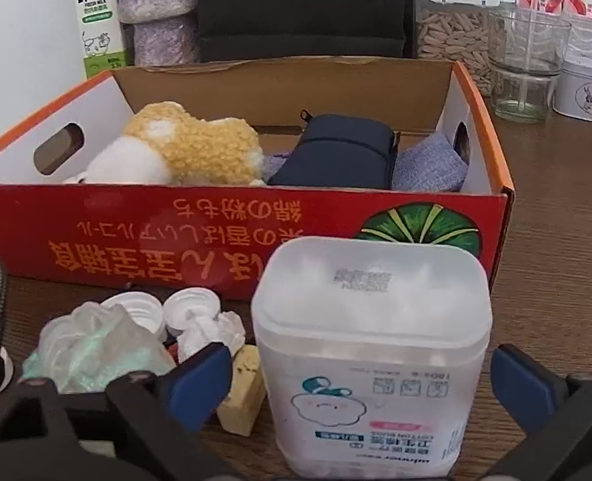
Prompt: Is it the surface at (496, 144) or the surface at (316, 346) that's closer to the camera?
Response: The surface at (316, 346)

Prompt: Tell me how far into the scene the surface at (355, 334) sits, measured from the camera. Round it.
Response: Around 4 in

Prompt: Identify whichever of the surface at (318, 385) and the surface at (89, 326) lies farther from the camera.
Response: The surface at (89, 326)

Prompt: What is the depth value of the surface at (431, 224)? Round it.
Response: Around 8 in

